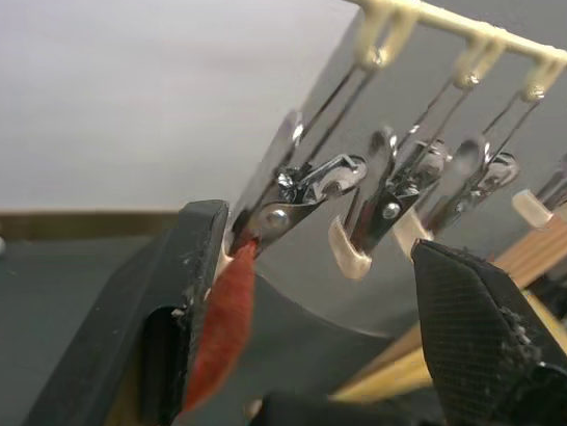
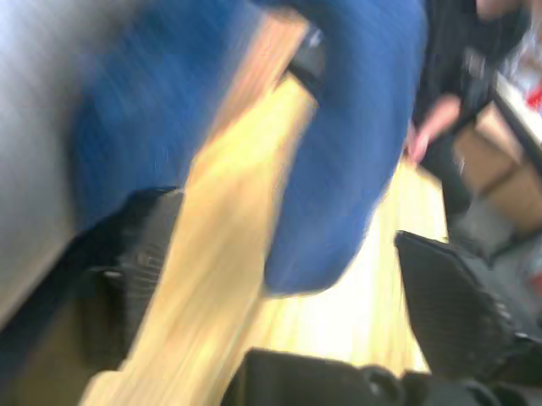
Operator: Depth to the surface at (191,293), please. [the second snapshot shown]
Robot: Roughly 25.2 cm
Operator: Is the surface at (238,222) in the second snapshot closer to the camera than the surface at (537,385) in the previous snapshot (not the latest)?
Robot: No
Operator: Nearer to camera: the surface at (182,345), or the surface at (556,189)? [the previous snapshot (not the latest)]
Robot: The surface at (182,345)
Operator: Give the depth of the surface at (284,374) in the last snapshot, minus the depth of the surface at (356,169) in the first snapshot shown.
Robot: -8.9 cm
